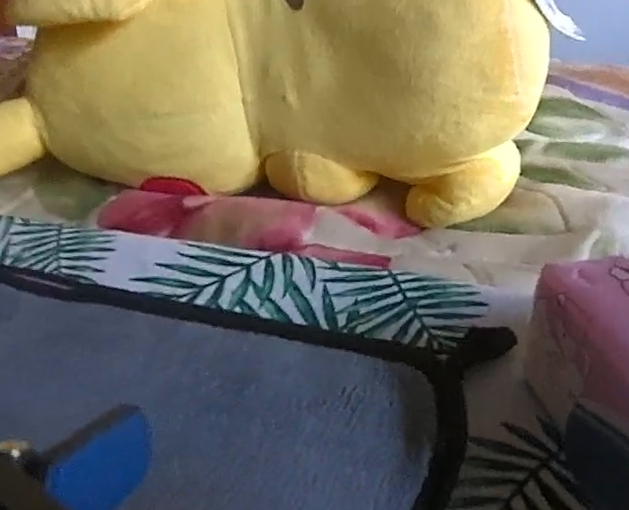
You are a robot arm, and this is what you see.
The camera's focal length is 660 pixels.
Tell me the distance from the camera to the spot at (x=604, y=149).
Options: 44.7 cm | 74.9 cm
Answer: 44.7 cm
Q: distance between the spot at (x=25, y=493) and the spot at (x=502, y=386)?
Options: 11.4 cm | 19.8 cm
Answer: 19.8 cm
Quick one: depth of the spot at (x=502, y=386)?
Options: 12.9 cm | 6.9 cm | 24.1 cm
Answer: 24.1 cm
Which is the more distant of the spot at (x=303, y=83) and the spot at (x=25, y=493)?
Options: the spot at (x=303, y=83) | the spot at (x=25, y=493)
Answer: the spot at (x=303, y=83)
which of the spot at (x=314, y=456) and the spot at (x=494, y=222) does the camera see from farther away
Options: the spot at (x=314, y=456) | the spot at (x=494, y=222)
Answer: the spot at (x=494, y=222)
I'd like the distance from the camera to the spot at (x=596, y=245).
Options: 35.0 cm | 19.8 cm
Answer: 35.0 cm
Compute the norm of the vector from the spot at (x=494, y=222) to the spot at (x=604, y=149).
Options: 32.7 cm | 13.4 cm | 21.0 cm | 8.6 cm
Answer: 13.4 cm
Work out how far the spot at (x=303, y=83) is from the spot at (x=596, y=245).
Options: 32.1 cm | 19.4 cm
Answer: 19.4 cm
